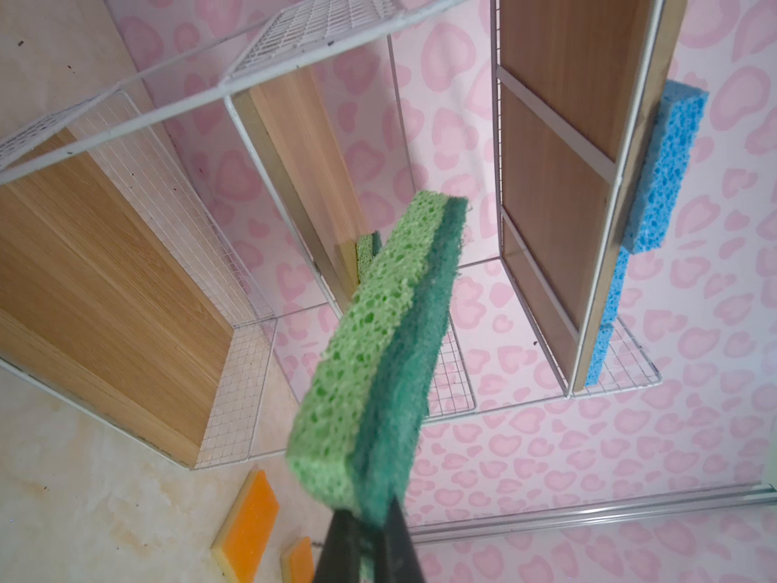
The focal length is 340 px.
Suppose the orange sponge at [246, 530] was accidentally set down in the blue sponge at [681, 103]'s spot. To return it, should it go left or right in this view?
left
Once the image is turned upside down by a half-turn rotation, is the blue sponge at [681, 103] on the right or left of the orange sponge at [246, 530]?
left
Suppose a cable pulls the orange sponge at [246, 530] and the blue sponge at [681, 103] toward the lens at the same speed. Does the orange sponge at [246, 530] arrive first?
no
Suppose a depth sensor read the blue sponge at [681, 103] as exactly as far away as the orange sponge at [246, 530], and the reading for the orange sponge at [246, 530] was accurate. Was the reading for the blue sponge at [681, 103] too low or too high?
too high
